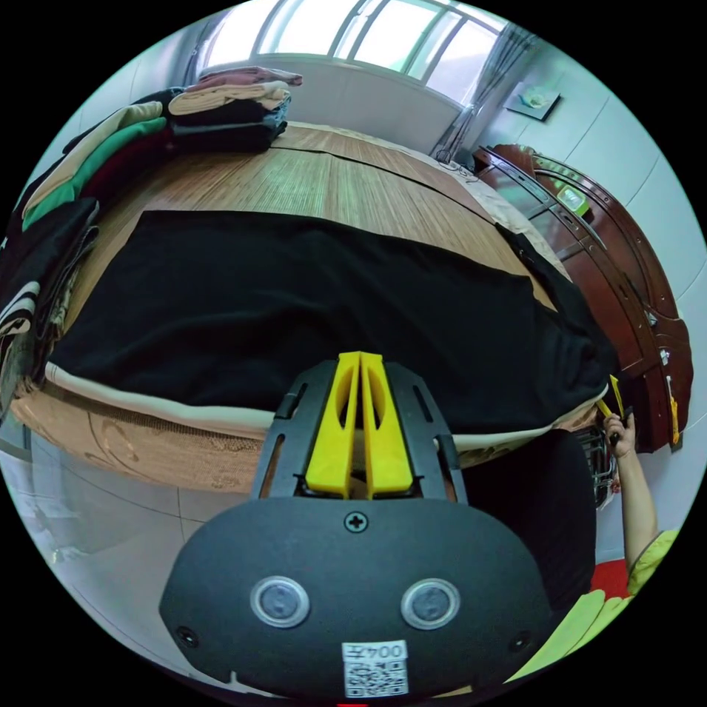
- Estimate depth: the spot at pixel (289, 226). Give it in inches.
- 10.9 in
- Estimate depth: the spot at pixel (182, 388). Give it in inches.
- 5.6 in
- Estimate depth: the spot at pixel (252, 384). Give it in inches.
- 6.4 in
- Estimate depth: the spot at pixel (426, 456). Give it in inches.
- 2.7 in
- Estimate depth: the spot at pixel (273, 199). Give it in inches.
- 13.2 in
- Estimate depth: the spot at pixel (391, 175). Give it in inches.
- 23.8 in
